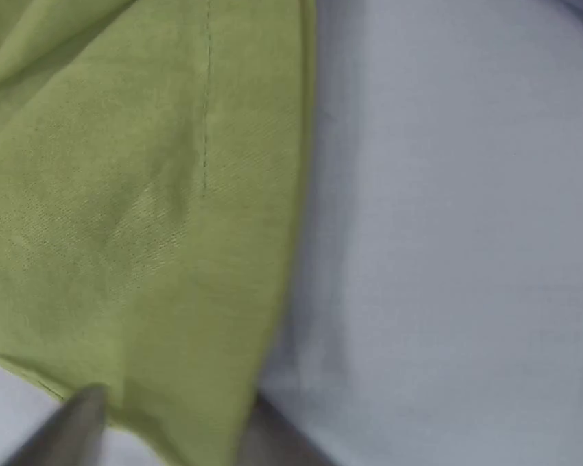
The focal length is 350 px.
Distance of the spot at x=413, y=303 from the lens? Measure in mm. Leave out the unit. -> 77
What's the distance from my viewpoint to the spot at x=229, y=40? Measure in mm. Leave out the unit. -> 75
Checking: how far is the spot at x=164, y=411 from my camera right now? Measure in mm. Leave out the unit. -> 76
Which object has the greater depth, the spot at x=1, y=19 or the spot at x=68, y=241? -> spot at x=1, y=19
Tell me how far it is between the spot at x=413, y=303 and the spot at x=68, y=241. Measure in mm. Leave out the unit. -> 84
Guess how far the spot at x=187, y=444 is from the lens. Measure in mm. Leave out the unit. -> 75
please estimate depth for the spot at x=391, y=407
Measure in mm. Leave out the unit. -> 75
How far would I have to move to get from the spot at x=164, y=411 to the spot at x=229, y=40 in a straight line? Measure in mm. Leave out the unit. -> 88
